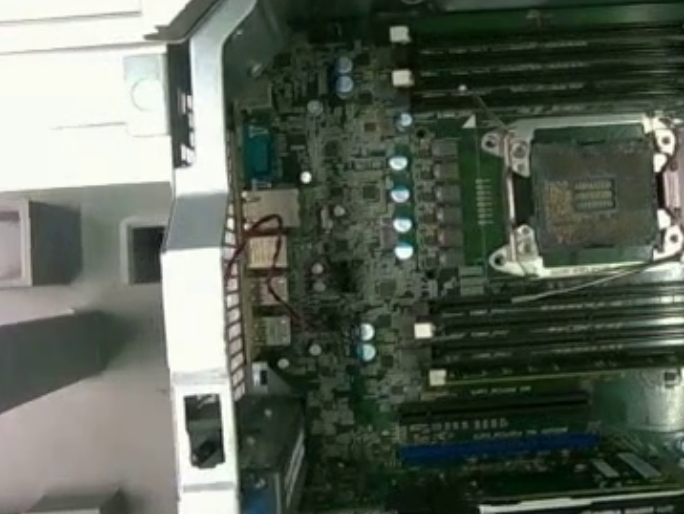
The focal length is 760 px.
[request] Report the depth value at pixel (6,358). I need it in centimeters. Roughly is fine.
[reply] Approx. 27 centimeters
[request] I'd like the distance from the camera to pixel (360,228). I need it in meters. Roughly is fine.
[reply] Approx. 0.36 meters
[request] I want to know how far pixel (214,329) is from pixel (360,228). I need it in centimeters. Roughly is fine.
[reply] Approx. 16 centimeters
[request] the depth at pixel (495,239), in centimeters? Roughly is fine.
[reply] Approx. 36 centimeters
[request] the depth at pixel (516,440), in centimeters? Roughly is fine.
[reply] Approx. 35 centimeters
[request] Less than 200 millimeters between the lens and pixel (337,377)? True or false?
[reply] False
